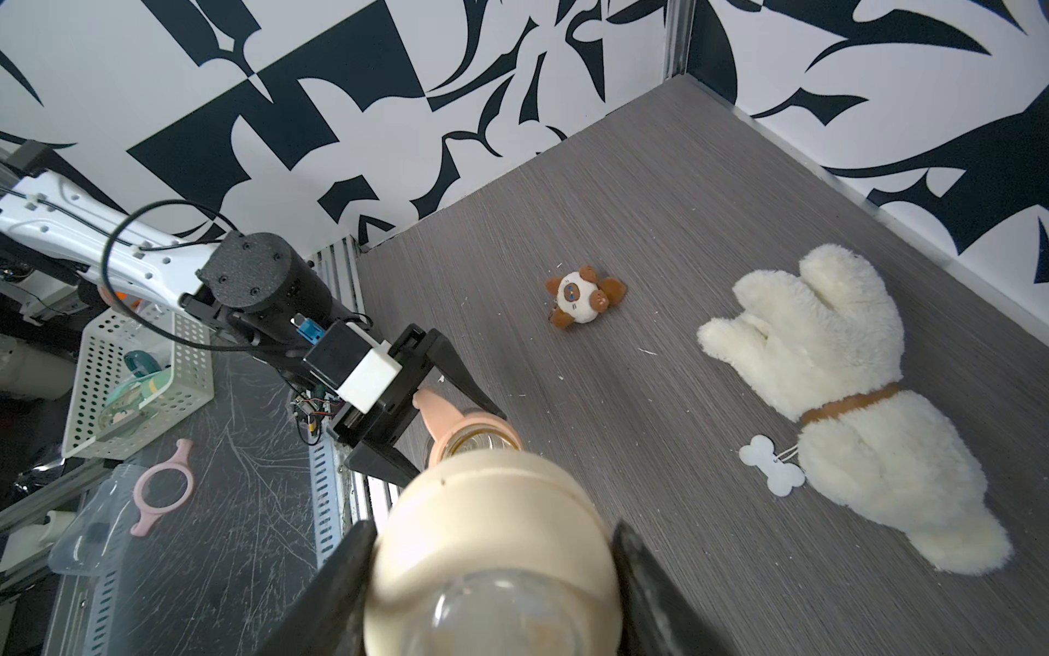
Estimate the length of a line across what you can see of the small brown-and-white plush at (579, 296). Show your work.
Real size ≈ 10.0 cm
Edges: (556, 304), (621, 282)
Apparent size = sqrt((621 - 556)^2 + (304 - 282)^2) = 69 px
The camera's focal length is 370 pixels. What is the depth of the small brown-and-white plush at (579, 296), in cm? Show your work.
Distance = focal length * real size / apparent size = 370 * 10.0 / 69 = 53.6 cm
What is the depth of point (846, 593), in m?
0.333
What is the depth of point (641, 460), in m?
0.429
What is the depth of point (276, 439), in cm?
58.6
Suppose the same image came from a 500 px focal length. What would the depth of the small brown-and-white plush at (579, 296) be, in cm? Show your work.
Distance = focal length * real size / apparent size = 500 * 10.0 / 69 = 72.5 cm
